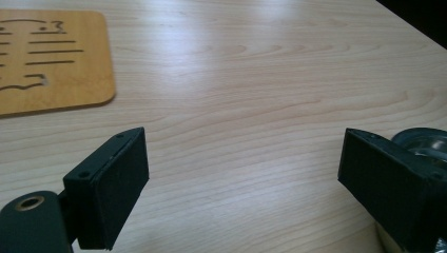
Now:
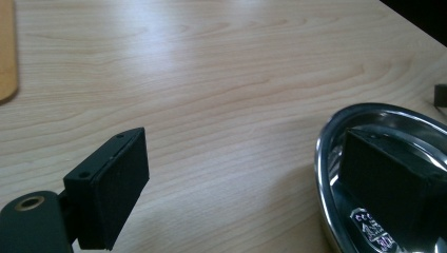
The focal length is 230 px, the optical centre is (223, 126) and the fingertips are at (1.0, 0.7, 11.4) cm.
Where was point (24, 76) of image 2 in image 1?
[118, 82]
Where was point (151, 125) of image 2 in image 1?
[222, 133]
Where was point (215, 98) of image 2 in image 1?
[275, 113]
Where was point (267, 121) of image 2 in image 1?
[322, 137]
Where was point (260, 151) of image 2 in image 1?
[318, 163]
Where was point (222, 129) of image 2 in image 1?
[283, 141]
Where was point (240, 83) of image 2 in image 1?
[295, 102]
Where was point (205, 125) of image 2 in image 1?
[267, 137]
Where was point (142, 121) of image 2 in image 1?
[215, 128]
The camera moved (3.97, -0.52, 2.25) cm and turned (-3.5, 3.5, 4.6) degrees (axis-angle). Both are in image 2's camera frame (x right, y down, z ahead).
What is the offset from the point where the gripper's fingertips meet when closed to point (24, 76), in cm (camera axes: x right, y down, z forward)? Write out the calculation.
Same point in image 1: (118, 82)
Lens distortion: small
Corrected for the turn = (118, 82) rotated by (3.5, -3.5, -4.6) degrees = (95, 75)
Parallax in x = 95 - 24 = 71 px
Pixels from centre = 95 - 223 = -128 px
Depth = (focal length × move right - pixels from centre × move ahead) / parallax = (230 × 3.97 - (-128) × 2.25) / 71 = (913.1 - (-288)) / 71 = 1201.1 / 71 = 16.9 cm
Right of the camera ≈ -14.8 cm
Down from the camera ≈ -3.7 cm
From the fingertips = (right, down, depth) - fingertips = (-14.8, -3.7, 16.9) - (1.0, 0.7, 11.4) = (-15.8, -4.4, 5.5) cm
Is that point where the fingertips would close? no
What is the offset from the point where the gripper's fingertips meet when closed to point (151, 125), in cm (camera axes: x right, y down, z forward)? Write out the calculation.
Same point in image 1: (222, 133)
Lens distortion: small
Corrected for the turn = (222, 133) rotated by (3.5, -3.5, -4.6) degrees = (208, 120)
Parallax in x = 208 - 151 = 57 px
Pixels from centre = 208 - 223 = -15 px
Depth = (focal length × move right - pixels from centre × move ahead) / parallax = (230 × 3.97 - (-15) × 2.25) / 57 = (913.1 - (-33.75)) / 57 = 946.85 / 57 = 16.6 cm
Right of the camera = (x - centre x) × depth / focal length = (151 - 223) × 16.6 / 230 = -5.2 cm
Down from the camera = (y - centre y) × depth / focal length = (125 - 126) × 16.6 / 230 = -0.1 cm
From the fingertips = (right, down, depth) - fingertips = (-5.2, -0.1, 16.6) - (1.0, 0.7, 11.4) = (-6.2, -0.8, 5.2) cm
Is that point where the fingertips would close? no
